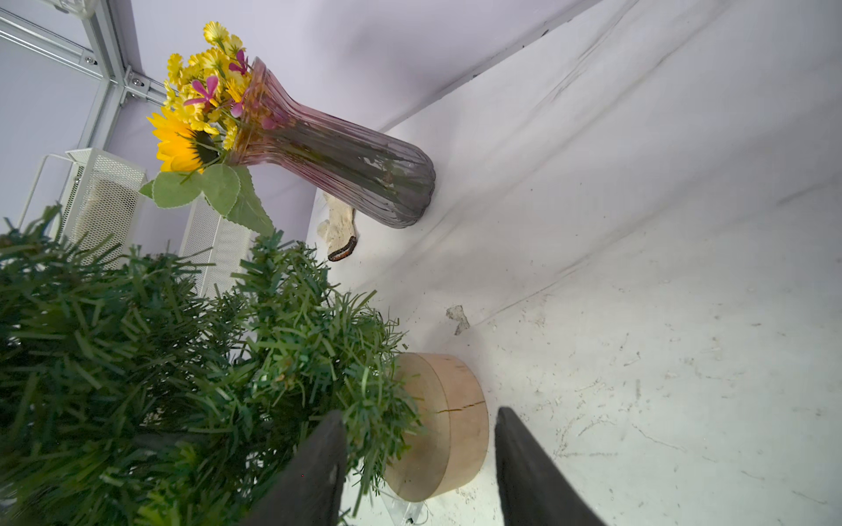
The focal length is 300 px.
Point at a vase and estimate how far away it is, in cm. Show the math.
Pixel: (369, 168)
Edges: (243, 109), (433, 186)
Span in the image = √((433 − 243)² + (186 − 109)²) = 205 px
True span ≈ 21.0 cm
Distance = focal length × true span ÷ span in the image = 300 × 21.0 ÷ 205 = 30.7 cm
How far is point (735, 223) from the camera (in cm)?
16.5
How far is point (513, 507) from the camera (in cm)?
8.0
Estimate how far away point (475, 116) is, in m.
0.348
